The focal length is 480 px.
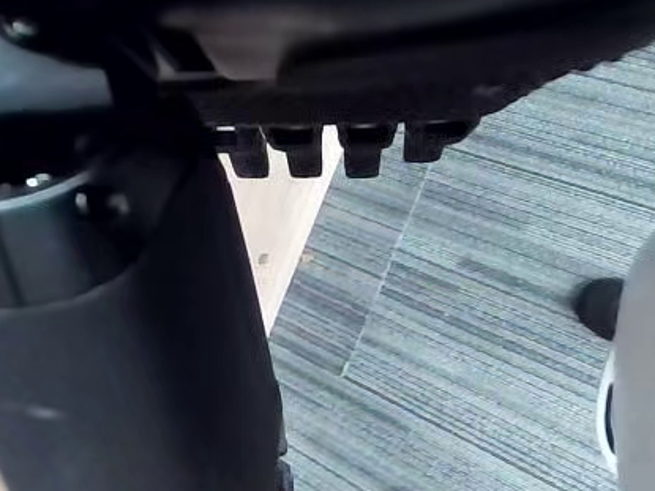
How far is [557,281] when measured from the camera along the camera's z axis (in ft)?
1.75

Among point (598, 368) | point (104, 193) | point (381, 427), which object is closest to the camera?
point (104, 193)

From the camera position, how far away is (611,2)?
0.153 ft

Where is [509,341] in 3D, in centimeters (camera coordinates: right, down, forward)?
(20.5, 10.9, 54.7)

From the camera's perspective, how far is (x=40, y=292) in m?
0.05

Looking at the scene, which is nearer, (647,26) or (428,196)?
(647,26)

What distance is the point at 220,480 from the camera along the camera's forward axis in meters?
0.07

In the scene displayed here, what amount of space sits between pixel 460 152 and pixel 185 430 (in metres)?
0.56

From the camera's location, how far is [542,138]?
55.1 cm

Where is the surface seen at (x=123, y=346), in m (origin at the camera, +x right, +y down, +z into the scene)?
(-0.022, 0.011, 0.050)

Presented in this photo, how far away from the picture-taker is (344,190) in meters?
0.62

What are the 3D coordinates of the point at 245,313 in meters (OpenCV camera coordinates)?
(-0.012, 0.010, 0.071)

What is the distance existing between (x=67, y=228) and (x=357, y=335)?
1.879ft

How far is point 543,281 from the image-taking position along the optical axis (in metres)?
0.54

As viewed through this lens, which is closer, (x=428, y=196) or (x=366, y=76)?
(x=366, y=76)

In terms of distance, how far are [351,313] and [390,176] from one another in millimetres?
181

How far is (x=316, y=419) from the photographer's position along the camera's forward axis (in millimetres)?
612

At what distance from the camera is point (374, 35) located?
4.7 centimetres

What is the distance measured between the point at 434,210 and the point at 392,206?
5.3 cm

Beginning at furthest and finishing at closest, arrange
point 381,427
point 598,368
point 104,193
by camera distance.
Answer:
1. point 381,427
2. point 598,368
3. point 104,193

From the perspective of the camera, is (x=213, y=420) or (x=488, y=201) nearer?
(x=213, y=420)

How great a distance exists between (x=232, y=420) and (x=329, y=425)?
1.892ft
